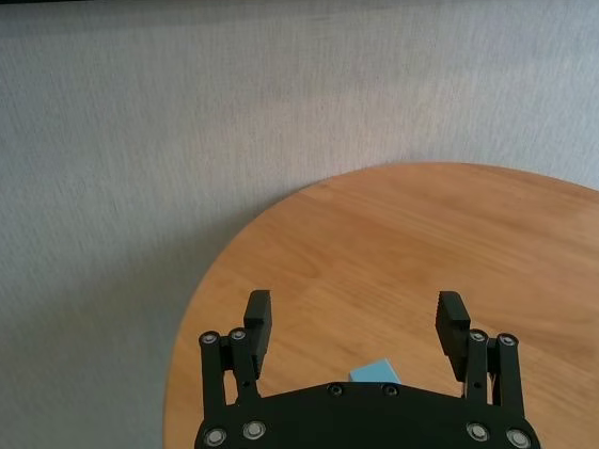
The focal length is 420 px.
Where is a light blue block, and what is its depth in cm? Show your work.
Position in the image: (379, 371)
Endpoints: (355, 369), (394, 371)
Apparent span = sqrt((394 - 355)^2 + (371 - 369)^2) = 39 px
True span: about 2.8 cm
Depth = focal length * true span / apparent span = 420 * 2.8 / 39 = 30.2 cm
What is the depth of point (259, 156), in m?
0.50
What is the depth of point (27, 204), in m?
0.40
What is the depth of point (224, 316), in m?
0.37
